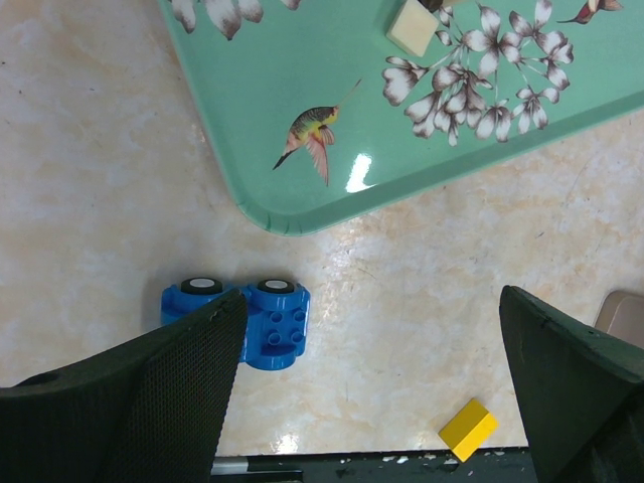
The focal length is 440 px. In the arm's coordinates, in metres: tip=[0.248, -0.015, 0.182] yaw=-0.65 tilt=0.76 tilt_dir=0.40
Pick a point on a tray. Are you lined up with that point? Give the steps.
Tray: pixel (279, 55)
Going straight down, the gripper lands at: (275, 223)
Offset right in the picture ≈ 0.008 m
Offset up in the picture ≈ 0.104 m
Picture right, in the arm's axes = (cos(yaw), sin(yaw)) = (cos(-0.65), sin(-0.65)) = (0.796, -0.605)
Picture up, in the arm's axes = (-sin(yaw), cos(yaw)) = (0.605, 0.796)
Move = offset right × picture right + offset up × picture up = 0.008 × (0.796, -0.605) + 0.104 × (0.605, 0.796) = (0.069, 0.078) m
Target = tip + move = (0.248, -0.015) + (0.069, 0.078) = (0.317, 0.063) m
Distance to move = √(0.069² + 0.078²) = 0.104 m
Lined up (within 0.02 m)? 0.104 ≥ 0.02, so no
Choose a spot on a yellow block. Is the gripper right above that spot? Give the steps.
Yellow block: pixel (471, 427)
Going straight down, the gripper lands at: (275, 223)
Offset right in the picture ≈ 0.173 m
Offset up in the picture ≈ -0.210 m
Picture right, in the arm's axes = (cos(yaw), sin(yaw)) = (cos(-0.65), sin(-0.65)) = (0.796, -0.605)
Picture up, in the arm's axes = (-sin(yaw), cos(yaw)) = (0.605, 0.796)
Move = offset right × picture right + offset up × picture up = 0.173 × (0.796, -0.605) + (-0.210) × (0.605, 0.796) = (0.011, -0.272) m
Target = tip + move = (0.248, -0.015) + (0.011, -0.272) = (0.259, -0.287) m
Distance to move = √(0.011² + (-0.272)²) = 0.272 m
Lined up (within 0.02 m)? 0.272 ≥ 0.02, so no
